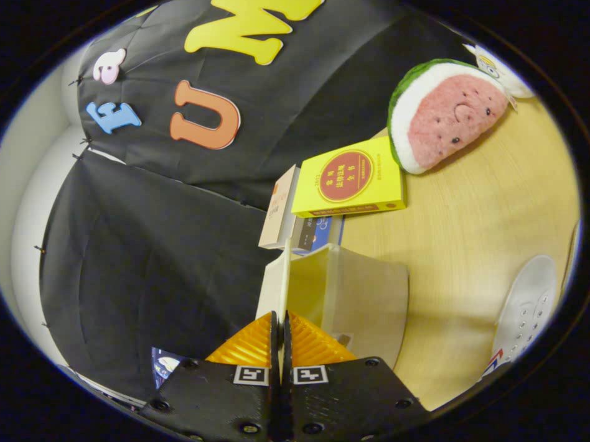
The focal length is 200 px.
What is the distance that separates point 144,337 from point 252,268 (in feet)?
2.69

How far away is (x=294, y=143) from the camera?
0.69 m

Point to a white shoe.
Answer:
(529, 307)

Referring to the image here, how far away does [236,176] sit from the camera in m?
0.91

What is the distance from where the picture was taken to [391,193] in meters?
0.33

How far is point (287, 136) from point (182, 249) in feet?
2.55

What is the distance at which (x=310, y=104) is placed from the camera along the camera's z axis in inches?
20.62

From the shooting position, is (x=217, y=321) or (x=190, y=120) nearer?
(x=190, y=120)

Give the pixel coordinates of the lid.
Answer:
[284,280]

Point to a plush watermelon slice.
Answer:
(444, 118)

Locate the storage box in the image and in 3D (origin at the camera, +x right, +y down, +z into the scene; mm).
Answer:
(364, 295), at (82, 99, 209)

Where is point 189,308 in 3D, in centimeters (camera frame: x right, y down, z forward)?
(-53.8, 51.8, 83.2)

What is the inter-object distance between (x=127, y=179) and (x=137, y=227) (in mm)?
345

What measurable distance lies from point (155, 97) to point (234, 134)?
1.356 ft

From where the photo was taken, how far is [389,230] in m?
0.36

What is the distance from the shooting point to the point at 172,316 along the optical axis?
78.1cm

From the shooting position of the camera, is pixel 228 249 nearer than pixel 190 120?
No

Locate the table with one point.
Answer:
(460, 214)

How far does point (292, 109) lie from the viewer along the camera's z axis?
0.55 m

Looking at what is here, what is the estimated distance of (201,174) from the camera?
0.92m

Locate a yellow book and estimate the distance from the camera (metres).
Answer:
(353, 177), 0.405 metres

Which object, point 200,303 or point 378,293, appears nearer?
point 378,293

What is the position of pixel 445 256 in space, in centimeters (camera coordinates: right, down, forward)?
(22.8, 5.9, 23.4)
